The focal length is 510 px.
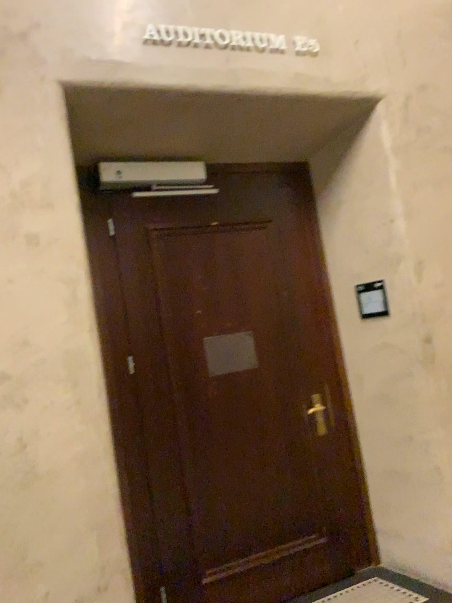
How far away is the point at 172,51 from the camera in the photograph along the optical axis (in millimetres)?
2324

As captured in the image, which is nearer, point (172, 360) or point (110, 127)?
point (110, 127)

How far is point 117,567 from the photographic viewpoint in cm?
199

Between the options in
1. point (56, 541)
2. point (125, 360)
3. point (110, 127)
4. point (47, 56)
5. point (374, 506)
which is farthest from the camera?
point (374, 506)

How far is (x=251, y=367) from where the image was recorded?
293 centimetres

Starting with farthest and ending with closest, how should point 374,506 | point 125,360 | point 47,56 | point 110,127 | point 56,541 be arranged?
1. point 374,506
2. point 125,360
3. point 110,127
4. point 47,56
5. point 56,541

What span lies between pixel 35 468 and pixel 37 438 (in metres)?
0.11

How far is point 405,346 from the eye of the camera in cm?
280

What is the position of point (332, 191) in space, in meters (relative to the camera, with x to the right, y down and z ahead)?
(0.65, -0.67, 3.11)

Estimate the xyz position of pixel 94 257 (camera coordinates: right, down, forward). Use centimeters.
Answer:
(-71, -23, 269)

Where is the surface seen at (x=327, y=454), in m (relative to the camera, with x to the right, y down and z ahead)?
(0.61, 0.94, 3.06)

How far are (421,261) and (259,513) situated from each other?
1666mm

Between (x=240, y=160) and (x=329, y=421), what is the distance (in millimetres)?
1674

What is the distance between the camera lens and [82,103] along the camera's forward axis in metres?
2.24

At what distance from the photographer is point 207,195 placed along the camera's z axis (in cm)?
295

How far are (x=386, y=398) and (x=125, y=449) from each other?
1496 mm

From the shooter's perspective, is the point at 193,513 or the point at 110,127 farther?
the point at 193,513

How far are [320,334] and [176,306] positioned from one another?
0.94 m

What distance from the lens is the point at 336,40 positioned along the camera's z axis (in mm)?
2693

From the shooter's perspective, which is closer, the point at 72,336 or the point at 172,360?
the point at 72,336

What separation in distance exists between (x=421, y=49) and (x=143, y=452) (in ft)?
9.00

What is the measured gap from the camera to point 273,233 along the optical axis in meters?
3.09

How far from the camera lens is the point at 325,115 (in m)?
2.78
